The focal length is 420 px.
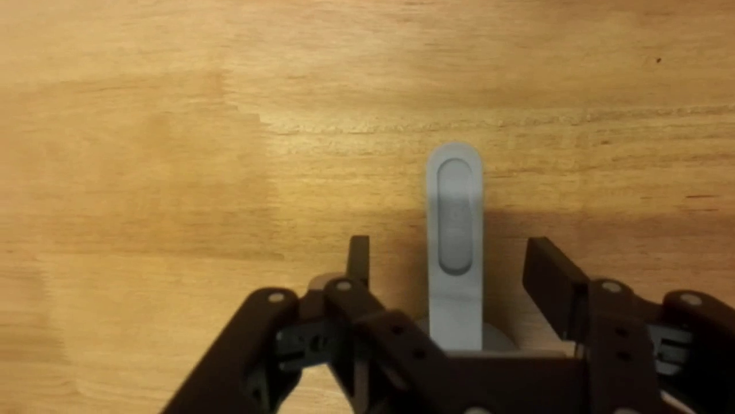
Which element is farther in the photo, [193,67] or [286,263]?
[286,263]

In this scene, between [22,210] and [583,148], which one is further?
[22,210]

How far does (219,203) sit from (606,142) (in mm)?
188

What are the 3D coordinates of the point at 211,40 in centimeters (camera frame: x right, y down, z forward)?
(-7.4, -7.9, 19.8)

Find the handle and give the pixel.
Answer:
(455, 230)

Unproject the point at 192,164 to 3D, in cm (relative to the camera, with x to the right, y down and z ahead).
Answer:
(-9.1, -2.3, 21.7)

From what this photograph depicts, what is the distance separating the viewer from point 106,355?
0.862 ft

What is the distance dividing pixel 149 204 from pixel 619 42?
0.238m

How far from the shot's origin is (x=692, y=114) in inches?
6.94

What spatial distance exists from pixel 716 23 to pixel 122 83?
0.866ft

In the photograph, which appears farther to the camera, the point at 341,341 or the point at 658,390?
the point at 341,341

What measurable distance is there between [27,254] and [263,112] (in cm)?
17.4

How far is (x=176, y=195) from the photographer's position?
22.4 centimetres

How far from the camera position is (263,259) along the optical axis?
0.227m

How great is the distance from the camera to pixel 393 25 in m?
0.185

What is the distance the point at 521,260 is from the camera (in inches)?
8.07

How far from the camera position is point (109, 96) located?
0.214 metres

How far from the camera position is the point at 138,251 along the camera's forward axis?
238 millimetres
